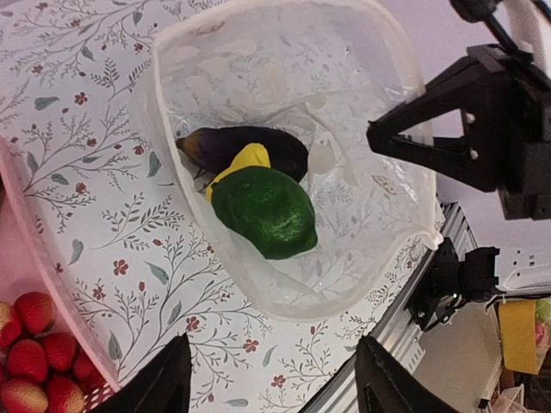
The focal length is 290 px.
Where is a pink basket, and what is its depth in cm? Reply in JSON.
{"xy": [27, 274], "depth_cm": 21.4}
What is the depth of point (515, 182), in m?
0.106
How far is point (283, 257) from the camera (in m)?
0.208
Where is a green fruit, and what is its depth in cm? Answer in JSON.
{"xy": [259, 202], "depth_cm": 19.7}
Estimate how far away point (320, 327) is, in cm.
35.8
